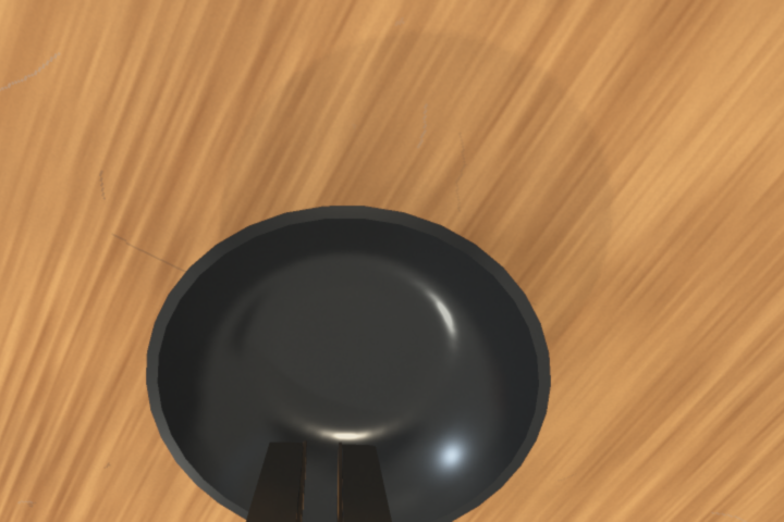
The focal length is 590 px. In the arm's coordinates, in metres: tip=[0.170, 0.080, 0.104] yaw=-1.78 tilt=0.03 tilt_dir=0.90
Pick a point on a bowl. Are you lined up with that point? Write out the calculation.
Bowl: at (350, 361)
Where the gripper would land: (334, 313)
Offset right in the picture ≈ 0.005 m
Offset up in the picture ≈ -0.015 m
Picture right, in the arm's axes = (cos(yaw), sin(yaw)) = (cos(-1.78), sin(-1.78)) = (-0.208, -0.978)
Picture up, in the arm's axes = (-sin(yaw), cos(yaw)) = (0.978, -0.208)
Move = offset right × picture right + offset up × picture up = 0.005 × (-0.208, -0.978) + (-0.015) × (0.978, -0.208) = (-0.016, -0.002) m
Goal = tip + move = (0.170, 0.080) + (-0.016, -0.002) = (0.154, 0.078) m
Distance to move = √((-0.016)² + (-0.002)²) = 0.016 m
Lined up (within 0.02 m)? 0.016 < 0.02, so yes
